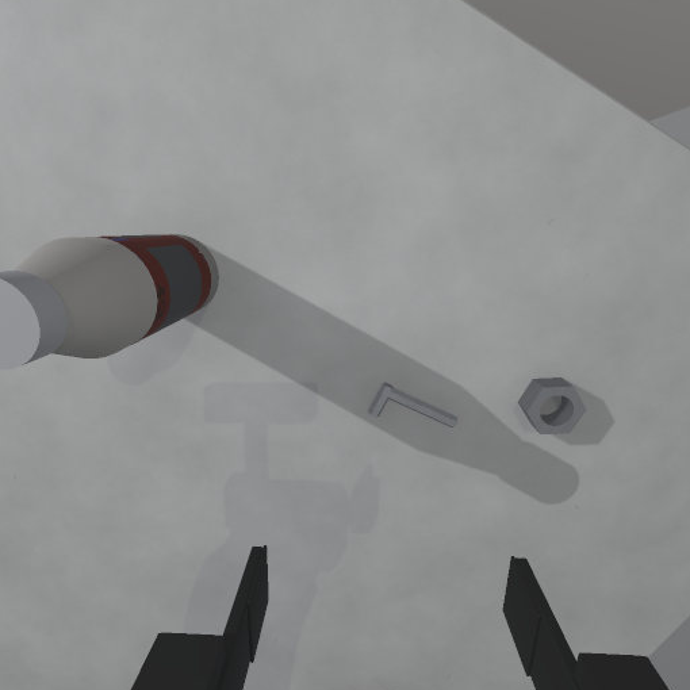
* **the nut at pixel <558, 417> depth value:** 0.283m
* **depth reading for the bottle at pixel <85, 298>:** 0.154m
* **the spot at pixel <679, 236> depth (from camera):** 0.259m
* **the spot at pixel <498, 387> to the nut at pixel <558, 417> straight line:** 0.042m
